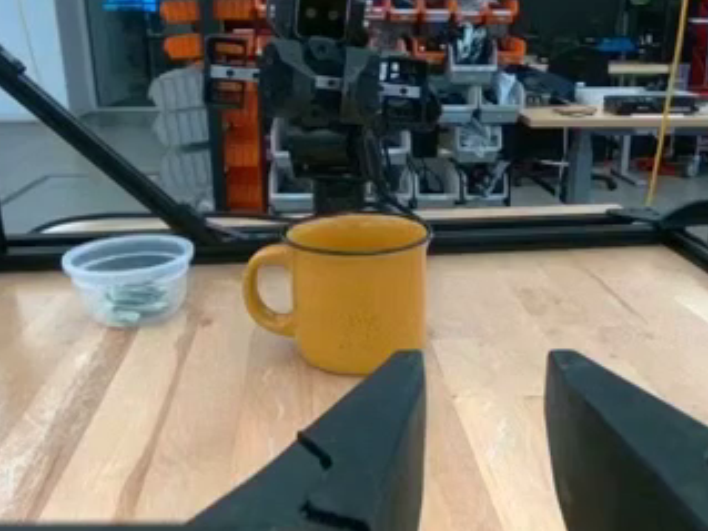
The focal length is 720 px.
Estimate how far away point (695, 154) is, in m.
4.656
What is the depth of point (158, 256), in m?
0.638
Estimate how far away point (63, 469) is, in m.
0.404
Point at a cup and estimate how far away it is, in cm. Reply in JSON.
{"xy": [336, 336], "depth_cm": 49.9}
